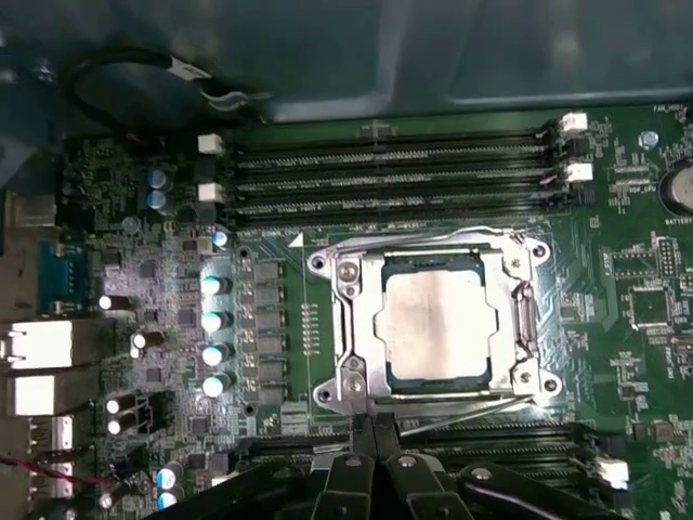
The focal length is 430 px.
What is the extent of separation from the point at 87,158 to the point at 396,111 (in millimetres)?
141

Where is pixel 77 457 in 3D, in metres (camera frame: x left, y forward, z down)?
(0.109, 0.172, 0.078)

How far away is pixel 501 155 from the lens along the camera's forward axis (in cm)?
18.5

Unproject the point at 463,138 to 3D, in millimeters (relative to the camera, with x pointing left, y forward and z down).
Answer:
(-52, 186, -55)

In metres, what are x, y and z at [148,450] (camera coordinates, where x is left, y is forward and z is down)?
(0.084, 0.182, 0.079)

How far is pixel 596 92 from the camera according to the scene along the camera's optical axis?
0.180 meters

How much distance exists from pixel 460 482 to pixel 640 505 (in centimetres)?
12.6

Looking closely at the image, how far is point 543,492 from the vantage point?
98 mm

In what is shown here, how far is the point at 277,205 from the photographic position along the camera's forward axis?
18.8 centimetres

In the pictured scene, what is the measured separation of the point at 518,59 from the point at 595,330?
115 millimetres

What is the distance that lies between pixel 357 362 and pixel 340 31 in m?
0.123

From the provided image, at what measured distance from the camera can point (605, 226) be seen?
18.5cm

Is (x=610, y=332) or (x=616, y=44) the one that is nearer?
(x=616, y=44)

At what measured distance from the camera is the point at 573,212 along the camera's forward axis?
0.610 ft

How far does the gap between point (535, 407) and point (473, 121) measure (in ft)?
0.413

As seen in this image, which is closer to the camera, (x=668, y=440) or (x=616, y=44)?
(x=616, y=44)

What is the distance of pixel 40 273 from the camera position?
0.176 m

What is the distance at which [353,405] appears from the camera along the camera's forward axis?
0.179 meters

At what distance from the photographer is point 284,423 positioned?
18.1cm

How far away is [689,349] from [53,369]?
25.6 cm
